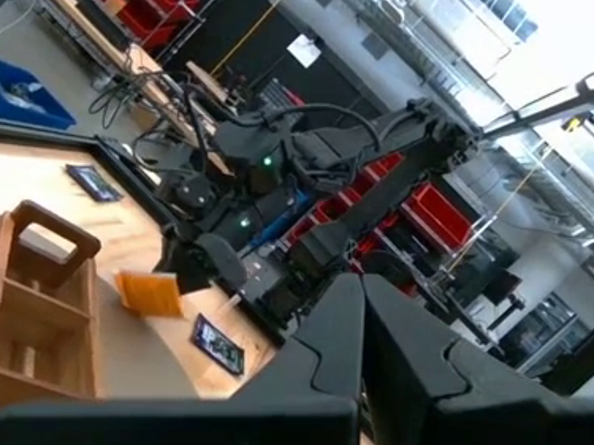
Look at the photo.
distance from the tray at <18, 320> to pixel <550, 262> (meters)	4.49
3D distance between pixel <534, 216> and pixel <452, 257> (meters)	0.89
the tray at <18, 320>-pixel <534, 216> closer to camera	tray at <18, 320>
